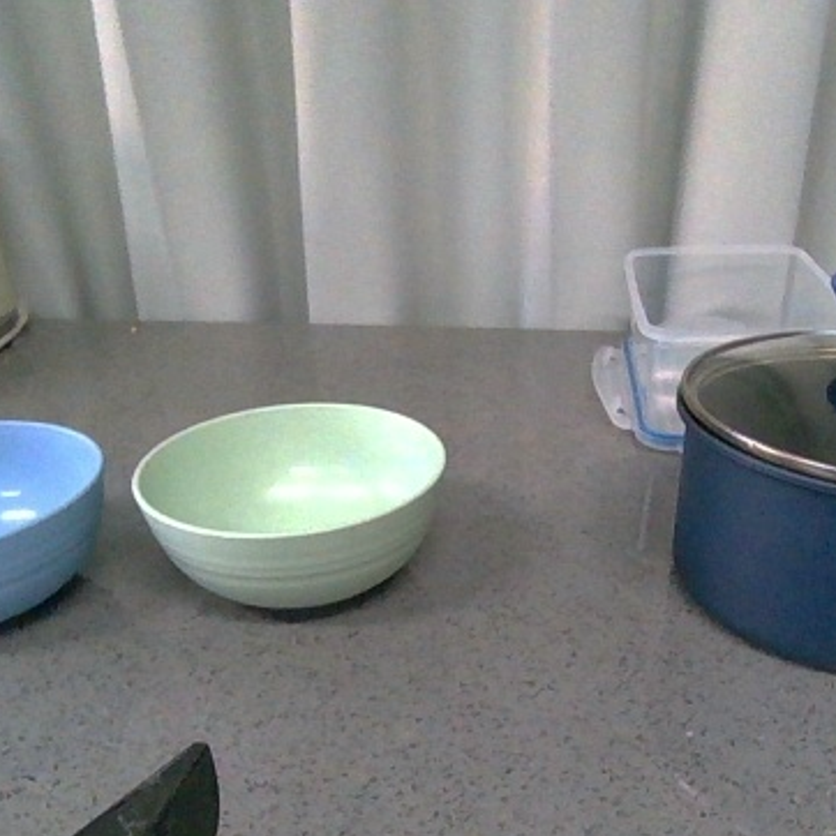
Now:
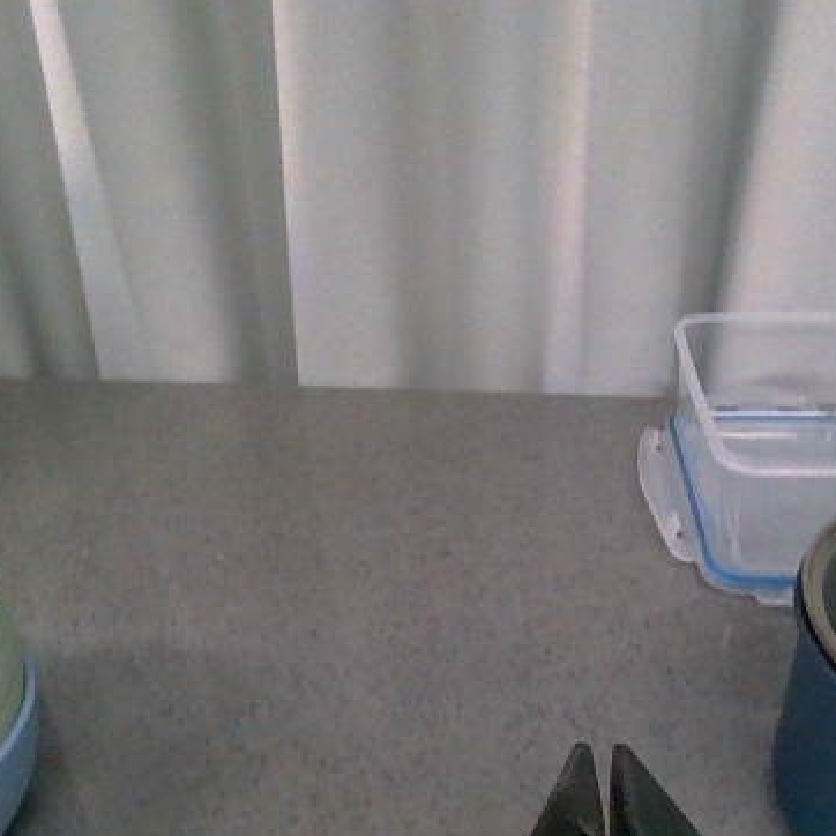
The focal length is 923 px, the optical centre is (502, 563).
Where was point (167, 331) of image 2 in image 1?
[197, 275]
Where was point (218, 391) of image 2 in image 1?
[239, 327]
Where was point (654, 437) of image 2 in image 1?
[609, 352]
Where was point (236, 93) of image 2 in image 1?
[259, 69]
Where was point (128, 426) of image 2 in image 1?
[163, 352]
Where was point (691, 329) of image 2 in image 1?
[640, 261]
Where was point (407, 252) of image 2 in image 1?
[402, 204]
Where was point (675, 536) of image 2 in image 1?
[617, 412]
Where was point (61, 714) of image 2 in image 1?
[114, 522]
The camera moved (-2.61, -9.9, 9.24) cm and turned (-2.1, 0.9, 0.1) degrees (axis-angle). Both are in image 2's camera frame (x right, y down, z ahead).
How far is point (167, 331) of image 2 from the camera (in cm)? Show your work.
In image 1: (197, 275)
Lens distortion: small
Corrected for the turn = (197, 275) rotated by (2.1, -0.9, -0.1) degrees = (176, 236)
Disparity in y = 236 - 331 = -95 px
Pixels from centre = 236 - 563 = -327 px
Depth = (focal length * move down - pixels from centre * move ahead) / disparity = (923 * (-9.9) - (-327) * 9.24) / (-95) = (-9137.7 - (-3021.48)) / (-95) = -6116.22 / (-95) = 64.4 cm
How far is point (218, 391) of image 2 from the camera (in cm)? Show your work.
In image 1: (239, 327)
Lens distortion: small
Corrected for the turn = (239, 327) rotated by (2.1, -0.9, -0.1) degrees = (220, 290)
Disparity in y = 290 - 391 = -101 px
Pixels from centre = 290 - 563 = -273 px
Depth = (focal length * move down - pixels from centre * move ahead) / disparity = (923 * (-9.9) - (-273) * 9.24) / (-101) = (-9137.7 - (-2522.52)) / (-101) = -6615.18 / (-101) = 65.5 cm
